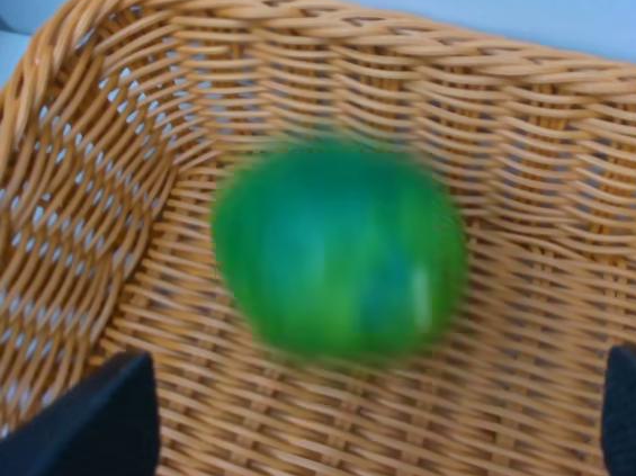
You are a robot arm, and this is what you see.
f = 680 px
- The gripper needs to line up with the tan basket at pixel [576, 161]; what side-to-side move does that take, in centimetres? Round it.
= right by 6
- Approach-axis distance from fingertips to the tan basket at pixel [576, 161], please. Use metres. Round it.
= 0.09
